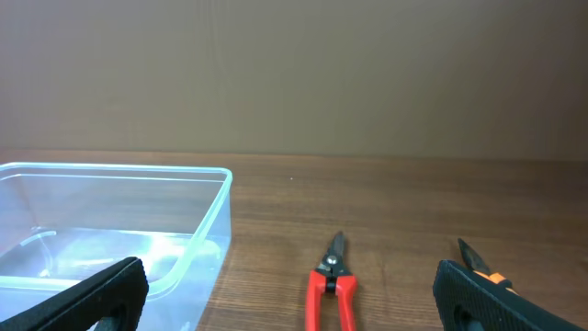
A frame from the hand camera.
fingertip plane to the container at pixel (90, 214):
10.1 in.
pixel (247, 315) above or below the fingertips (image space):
Below.
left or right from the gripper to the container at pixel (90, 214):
Left.
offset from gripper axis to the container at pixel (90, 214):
Left: 10.6 in, then down: 6.0 in.
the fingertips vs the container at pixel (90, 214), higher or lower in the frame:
Lower.
